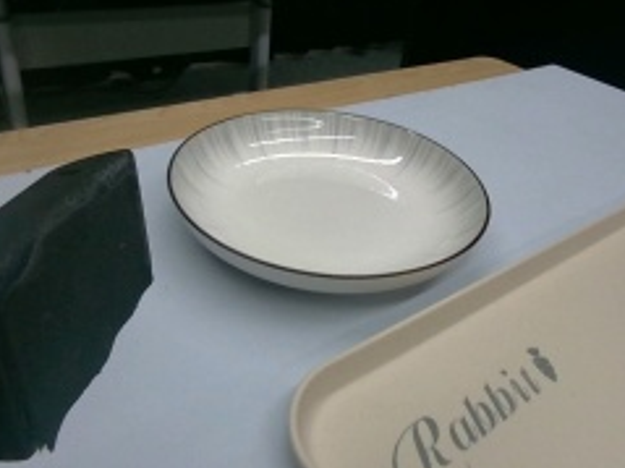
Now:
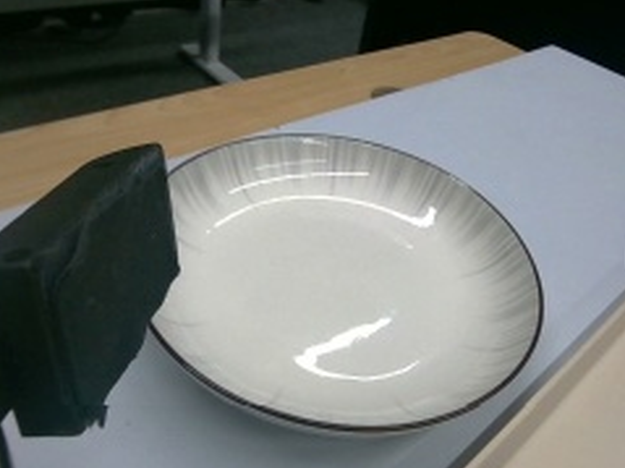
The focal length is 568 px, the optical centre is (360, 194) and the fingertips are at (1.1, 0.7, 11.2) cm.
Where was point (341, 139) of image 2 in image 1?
[342, 115]
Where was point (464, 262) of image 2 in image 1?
[436, 203]
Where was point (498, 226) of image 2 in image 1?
[464, 174]
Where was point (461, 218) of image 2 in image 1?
[436, 171]
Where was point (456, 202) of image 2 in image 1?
[433, 160]
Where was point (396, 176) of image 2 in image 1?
[386, 142]
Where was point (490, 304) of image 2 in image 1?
[453, 229]
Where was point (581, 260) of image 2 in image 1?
[547, 212]
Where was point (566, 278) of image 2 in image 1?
[530, 223]
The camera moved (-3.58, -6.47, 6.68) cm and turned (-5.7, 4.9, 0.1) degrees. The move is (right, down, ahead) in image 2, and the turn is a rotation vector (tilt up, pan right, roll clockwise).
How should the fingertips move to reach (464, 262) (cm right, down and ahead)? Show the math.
In image 1: (436, 203)
Lens distortion: small
Without the rotation = (436, 203) rotated by (5.7, -4.9, -0.1) degrees = (387, 146)
Parallax in y = 146 − 262 = -116 px
Pixels from centre = 146 − 194 = -48 px
Depth = (focal length × move down − pixels from centre × move ahead) / parallax = (568 × (-6.47) − (-48) × 6.68) / (-116) = (-3674.96 − (-320.64)) / (-116) = -3354.32 / (-116) = 28.9 cm
Right of the camera = (x − centre x) × depth / focal length = (464 − 360) × 28.9 / 568 = 5.3 cm
Down from the camera = (y − centre y) × depth / focal length = (262 − 194) × 28.9 / 568 = 3.5 cm
Offset = (right, down, depth) − fingertips = (5.3, 3.5, 28.9) − (1.1, 0.7, 11.2) = (4.2, 2.8, 17.7) cm
Between the fingers? no
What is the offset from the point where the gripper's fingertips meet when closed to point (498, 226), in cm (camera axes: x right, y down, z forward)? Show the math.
In image 1: (464, 174)
Lens distortion: small
Without the rotation = (464, 174) rotated by (5.7, -4.9, -0.1) degrees = (415, 117)
Parallax in y = 117 − 226 = -109 px
Pixels from centre = 117 − 194 = -77 px
Depth = (focal length × move down − pixels from centre × move ahead) / parallax = (568 × (-6.47) − (-77) × 6.68) / (-109) = (-3674.96 − (-514.36)) / (-109) = -3160.6 / (-109) = 29.0 cm
Right of the camera = (x − centre x) × depth / focal length = (498 − 360) × 29.0 / 568 = 7.0 cm
Down from the camera = (y − centre y) × depth / focal length = (226 − 194) × 29.0 / 568 = 1.6 cm
Offset = (right, down, depth) − fingertips = (7.0, 1.6, 29.0) − (1.1, 0.7, 11.2) = (5.9, 0.9, 17.8) cm
Between the fingers? no
